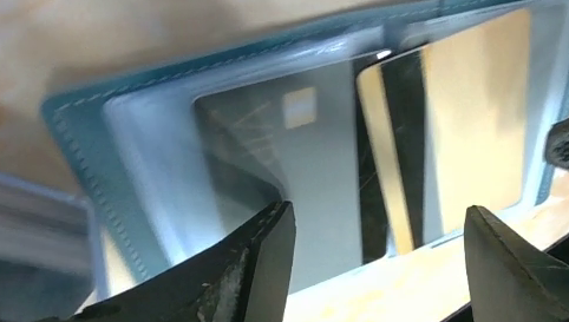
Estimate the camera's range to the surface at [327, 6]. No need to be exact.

approximately 13 cm

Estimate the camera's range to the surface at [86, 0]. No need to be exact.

approximately 12 cm

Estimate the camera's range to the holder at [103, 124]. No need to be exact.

approximately 13 cm

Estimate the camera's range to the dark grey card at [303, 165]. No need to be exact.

approximately 15 cm

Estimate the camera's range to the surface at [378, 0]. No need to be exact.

approximately 13 cm

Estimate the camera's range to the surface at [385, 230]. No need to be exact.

approximately 18 cm

